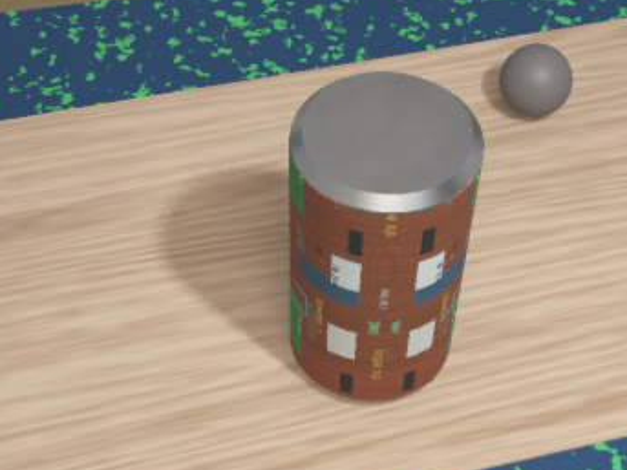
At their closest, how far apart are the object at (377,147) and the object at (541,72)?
11.1 centimetres.
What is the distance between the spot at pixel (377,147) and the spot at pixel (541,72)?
18.5 centimetres.
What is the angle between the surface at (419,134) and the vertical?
90°.
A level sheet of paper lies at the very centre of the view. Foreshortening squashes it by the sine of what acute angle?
50°.
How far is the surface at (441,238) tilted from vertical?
0°.
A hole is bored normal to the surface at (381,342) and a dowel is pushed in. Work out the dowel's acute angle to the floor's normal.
90°.
